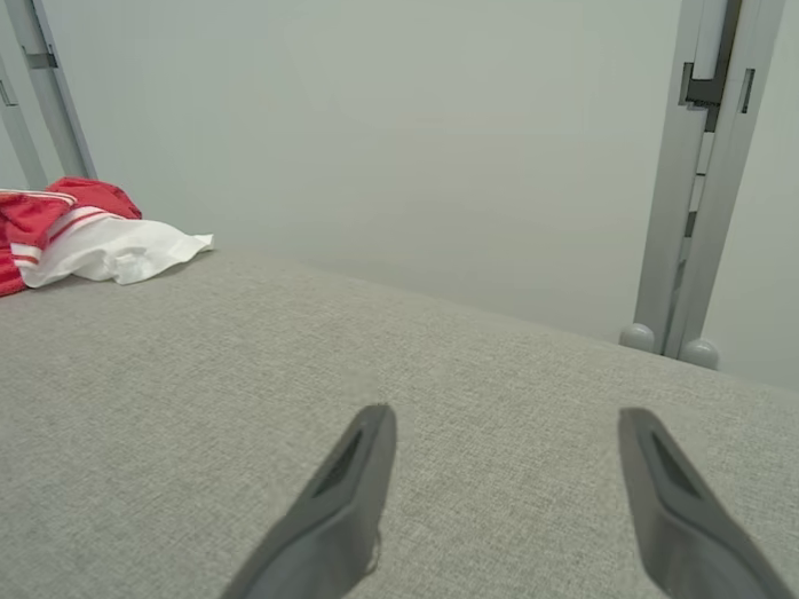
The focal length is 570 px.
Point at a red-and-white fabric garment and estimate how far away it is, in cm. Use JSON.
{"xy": [68, 230], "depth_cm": 41.1}
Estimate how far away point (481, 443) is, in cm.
25.3
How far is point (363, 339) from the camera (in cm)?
33.9
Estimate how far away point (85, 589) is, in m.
0.189
